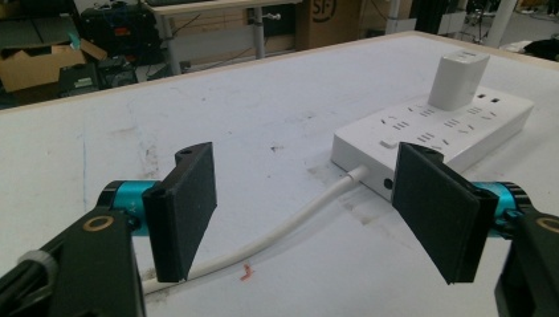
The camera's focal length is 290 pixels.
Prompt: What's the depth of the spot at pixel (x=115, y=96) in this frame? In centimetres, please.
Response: Somewhere near 40.6 centimetres.

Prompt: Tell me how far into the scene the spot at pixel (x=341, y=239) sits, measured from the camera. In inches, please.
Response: It's roughly 7.9 inches from the lens.

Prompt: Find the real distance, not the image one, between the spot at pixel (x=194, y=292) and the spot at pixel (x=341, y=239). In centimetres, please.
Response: It's about 10.1 centimetres.

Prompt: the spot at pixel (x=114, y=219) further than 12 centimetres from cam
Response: no

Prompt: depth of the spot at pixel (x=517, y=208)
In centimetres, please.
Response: 7.4 centimetres.

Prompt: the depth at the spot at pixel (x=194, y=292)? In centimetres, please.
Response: Somewhere near 17.2 centimetres.

